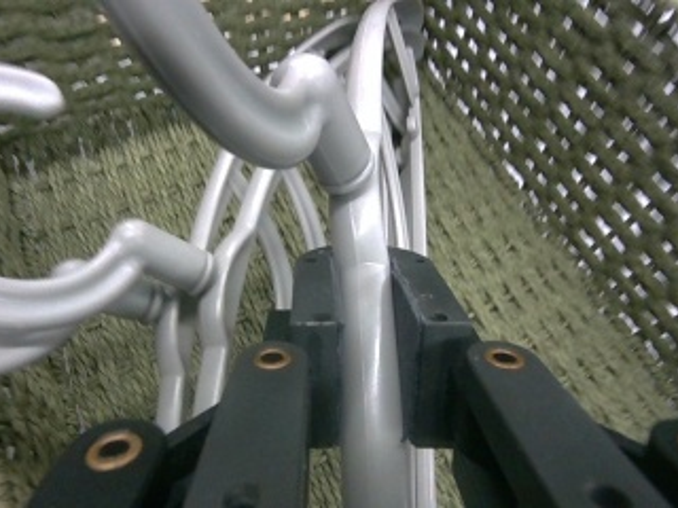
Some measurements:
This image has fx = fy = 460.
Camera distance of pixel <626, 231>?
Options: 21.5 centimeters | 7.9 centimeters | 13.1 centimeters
21.5 centimeters
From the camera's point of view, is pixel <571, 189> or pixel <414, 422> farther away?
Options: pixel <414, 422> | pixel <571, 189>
pixel <571, 189>
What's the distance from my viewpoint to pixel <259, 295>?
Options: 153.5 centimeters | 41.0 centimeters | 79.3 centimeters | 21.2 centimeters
21.2 centimeters
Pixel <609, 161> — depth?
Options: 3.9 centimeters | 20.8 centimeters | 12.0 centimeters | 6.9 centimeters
20.8 centimeters
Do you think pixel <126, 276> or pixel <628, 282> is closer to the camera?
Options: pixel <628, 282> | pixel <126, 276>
pixel <126, 276>
